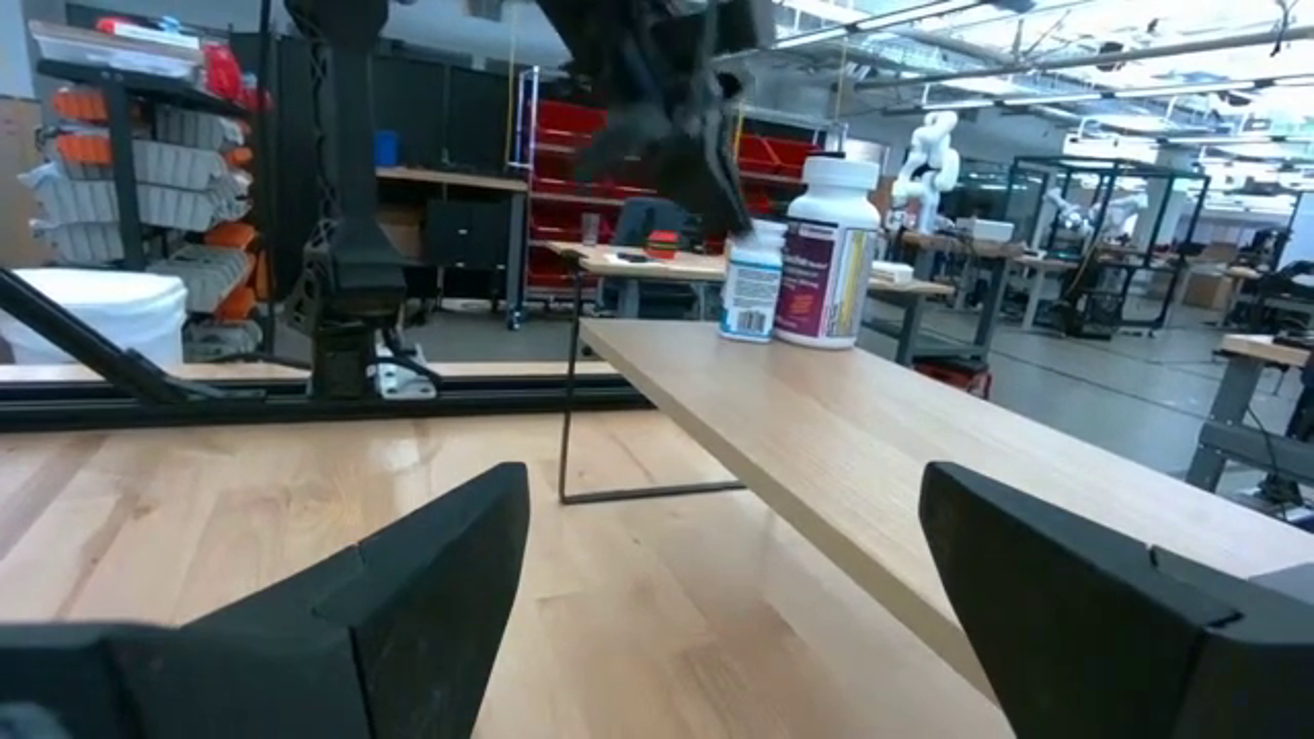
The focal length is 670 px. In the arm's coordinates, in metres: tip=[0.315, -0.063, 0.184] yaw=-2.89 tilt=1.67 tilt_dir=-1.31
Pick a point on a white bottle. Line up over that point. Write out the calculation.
White bottle: pixel (750, 290)
Where the gripper would land: below the picture
Gap right in the picture ≈ 0.053 m
Gap up in the picture ≈ 0.350 m
Picture right, in the arm's axes = (cos(yaw), sin(yaw)) = (cos(-2.89), sin(-2.89)) = (-0.969, -0.249)
Picture up, in the arm's axes = (-sin(yaw), cos(yaw)) = (0.249, -0.969)
Move = gap right × picture right + gap up × picture up = 0.053 × (-0.969, -0.249) + 0.350 × (0.249, -0.969) = (0.036, -0.352) m
Goal = tip + move = (0.315, -0.063) + (0.036, -0.352) = (0.351, -0.415) m
Distance to move = √(0.036² + (-0.352)²) = 0.354 m
Lined up already (within 0.02 m)? 0.354 ≥ 0.02, so no
